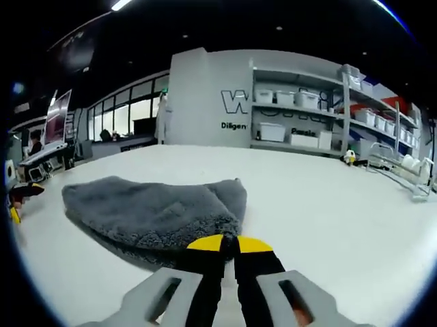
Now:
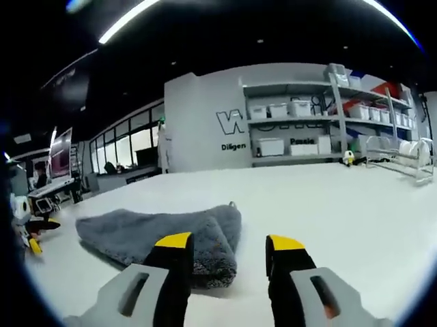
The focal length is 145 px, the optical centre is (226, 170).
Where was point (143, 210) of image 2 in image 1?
[136, 179]
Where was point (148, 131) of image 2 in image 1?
[149, 101]
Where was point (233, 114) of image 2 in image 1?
[238, 95]
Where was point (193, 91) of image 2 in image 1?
[201, 66]
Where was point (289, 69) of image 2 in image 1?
[302, 61]
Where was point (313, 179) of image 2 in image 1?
[314, 170]
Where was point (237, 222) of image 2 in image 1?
[243, 199]
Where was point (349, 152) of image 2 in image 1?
[351, 152]
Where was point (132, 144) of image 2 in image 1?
[130, 113]
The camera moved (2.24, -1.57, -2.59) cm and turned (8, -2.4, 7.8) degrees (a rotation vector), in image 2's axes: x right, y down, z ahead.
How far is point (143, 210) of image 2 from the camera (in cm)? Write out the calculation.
In image 1: (136, 179)
Lens distortion: too large to triangulate
Depth by eye ≈ 38.4 cm
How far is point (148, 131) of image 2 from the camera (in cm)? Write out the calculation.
In image 1: (149, 101)
Lens distortion: too large to triangulate
Depth by eye ≈ 372.9 cm
